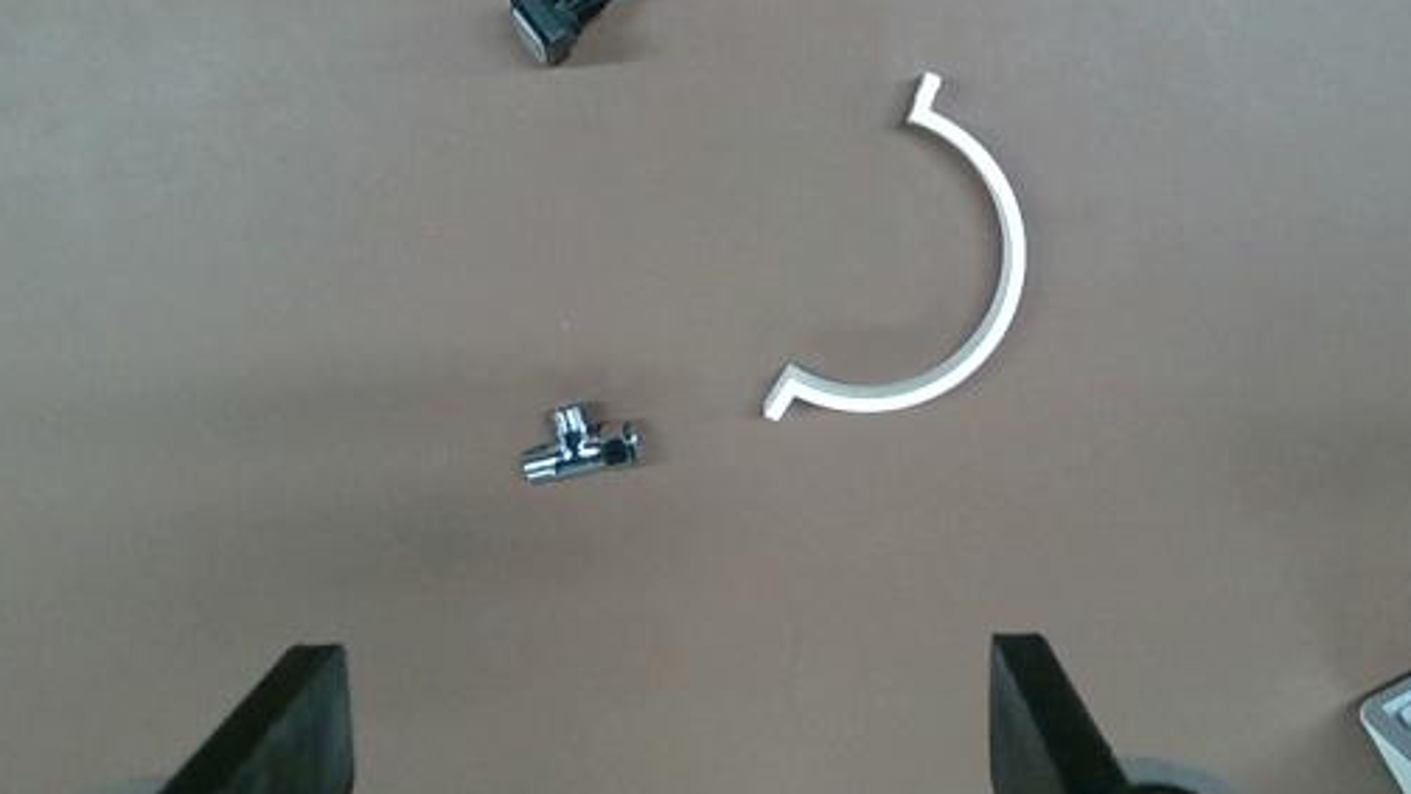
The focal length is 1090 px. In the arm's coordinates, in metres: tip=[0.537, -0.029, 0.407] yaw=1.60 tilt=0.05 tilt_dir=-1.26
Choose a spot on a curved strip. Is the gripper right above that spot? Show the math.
Curved strip: at (795, 382)
Spot straight below the gripper: (762, 292)
Offset right in the image ≈ 0.017 m
Offset up in the image ≈ -0.045 m
Image right, in the arm's axes = (cos(yaw), sin(yaw)) = (cos(1.60), sin(1.60)) = (-0.029, 1.000)
Image up, in the arm's axes = (-sin(yaw), cos(yaw)) = (-1.000, -0.029)
Move = offset right · image right + offset up · image up = 0.017 · (-0.029, 1.000) + (-0.045) · (-1.000, -0.029) = (0.045, 0.018) m
Target = tip + move = (0.537, -0.029) + (0.045, 0.018) = (0.582, -0.011) m
Length of the move = √(0.045² + 0.018²) = 0.048 m
Lined up (within 0.02 m)? 0.048 ≥ 0.02, so no
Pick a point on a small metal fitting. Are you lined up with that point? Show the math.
Small metal fitting: at (582, 450)
Spot straight below the gripper: (762, 292)
Offset right in the image ≈ -0.094 m
Offset up in the image ≈ -0.081 m
Image right, in the arm's axes = (cos(yaw), sin(yaw)) = (cos(1.60), sin(1.60)) = (-0.029, 1.000)
Image up, in the arm's axes = (-sin(yaw), cos(yaw)) = (-1.000, -0.029)
Move = offset right · image right + offset up · image up = -0.094 · (-0.029, 1.000) + (-0.081) · (-1.000, -0.029) = (0.084, -0.092) m
Target = tip + move = (0.537, -0.029) + (0.084, -0.092) = (0.621, -0.121) m
Length of the move = √(0.084² + (-0.092)²) = 0.125 m
Lined up (within 0.02 m)? 0.125 ≥ 0.02, so no
